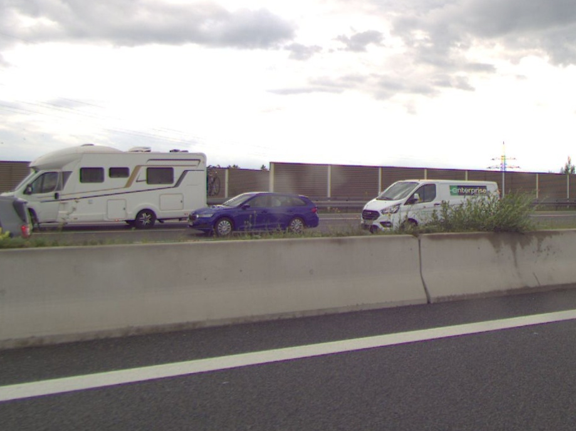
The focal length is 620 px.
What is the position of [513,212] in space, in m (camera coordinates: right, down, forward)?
(3.07, -0.03, 8.18)

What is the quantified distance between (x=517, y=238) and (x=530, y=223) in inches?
17.7

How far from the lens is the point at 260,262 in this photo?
6.64 m

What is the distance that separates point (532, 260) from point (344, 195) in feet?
91.6

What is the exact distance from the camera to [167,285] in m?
6.23

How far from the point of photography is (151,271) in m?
6.18

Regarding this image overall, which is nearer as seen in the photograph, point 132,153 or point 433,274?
point 433,274

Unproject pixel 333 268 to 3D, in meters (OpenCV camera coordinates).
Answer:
(0.53, 0.57, 7.01)

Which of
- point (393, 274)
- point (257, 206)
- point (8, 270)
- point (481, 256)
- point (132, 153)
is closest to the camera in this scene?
point (8, 270)

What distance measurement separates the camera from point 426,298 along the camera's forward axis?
739cm

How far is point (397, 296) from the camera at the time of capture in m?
7.24

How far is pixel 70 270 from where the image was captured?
5.86 meters

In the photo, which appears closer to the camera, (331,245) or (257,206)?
(331,245)

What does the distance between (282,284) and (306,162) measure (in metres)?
31.4

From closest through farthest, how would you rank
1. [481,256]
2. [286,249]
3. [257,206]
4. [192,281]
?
[192,281] → [286,249] → [481,256] → [257,206]

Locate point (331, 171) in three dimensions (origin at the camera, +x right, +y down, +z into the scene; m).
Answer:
(2.76, -2.67, 38.79)

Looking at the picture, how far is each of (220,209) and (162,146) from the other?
18.2 ft

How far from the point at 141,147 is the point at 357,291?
58.0ft

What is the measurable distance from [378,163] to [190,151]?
19293mm

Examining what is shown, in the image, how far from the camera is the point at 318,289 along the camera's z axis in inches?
271

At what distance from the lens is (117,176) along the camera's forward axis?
23.0m

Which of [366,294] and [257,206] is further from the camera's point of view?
[257,206]

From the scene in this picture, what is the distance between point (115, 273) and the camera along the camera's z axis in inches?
238
